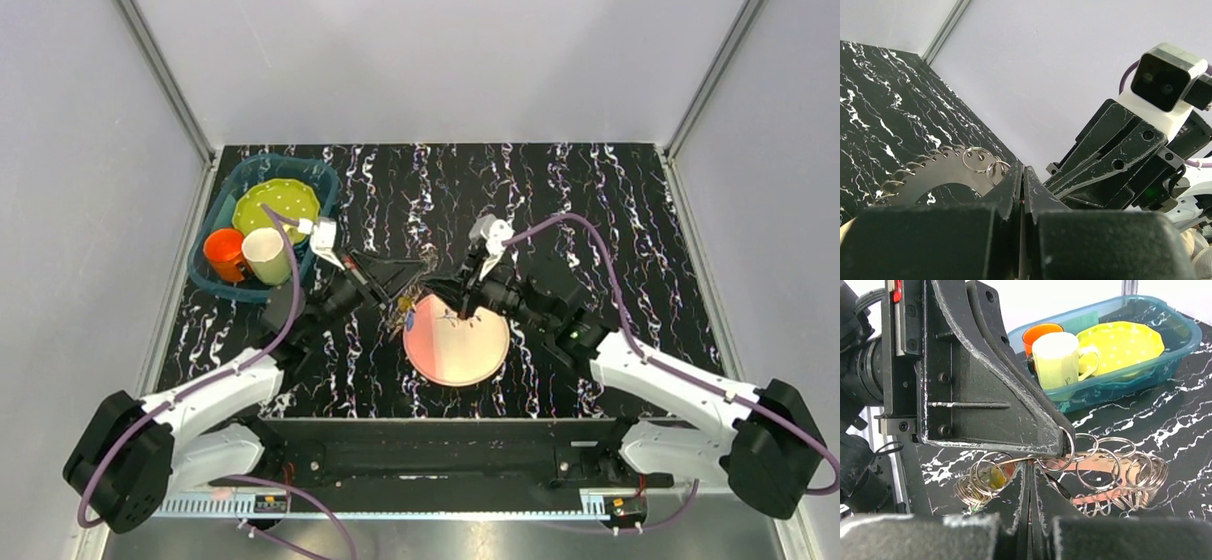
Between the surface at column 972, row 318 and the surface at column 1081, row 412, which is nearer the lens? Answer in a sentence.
In this photo, of the surface at column 1081, row 412 and the surface at column 972, row 318, the one closer to the camera is the surface at column 972, row 318.
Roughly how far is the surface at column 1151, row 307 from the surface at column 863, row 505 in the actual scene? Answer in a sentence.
The straight-line distance between the surface at column 1151, row 307 and the surface at column 863, row 505 is 26.4 inches.
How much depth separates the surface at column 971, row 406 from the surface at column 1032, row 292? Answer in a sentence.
The difference in camera distance, the surface at column 1032, row 292 minus the surface at column 971, row 406, is 21.4 inches.
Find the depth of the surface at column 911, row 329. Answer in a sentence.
Looking through the camera, the surface at column 911, row 329 is about 6.1 inches away.
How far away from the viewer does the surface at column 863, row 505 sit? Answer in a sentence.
Seen from the camera, the surface at column 863, row 505 lies at a depth of 17.1 inches.
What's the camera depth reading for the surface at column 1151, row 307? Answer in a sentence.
Looking through the camera, the surface at column 1151, row 307 is about 23.9 inches away.
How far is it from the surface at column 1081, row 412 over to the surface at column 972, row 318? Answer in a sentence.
In the real scene, the surface at column 1081, row 412 and the surface at column 972, row 318 are separated by 15.6 inches, point to point.
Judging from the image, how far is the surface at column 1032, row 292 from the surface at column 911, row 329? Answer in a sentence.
The distance of the surface at column 1032, row 292 from the surface at column 911, row 329 is about 24.1 inches.
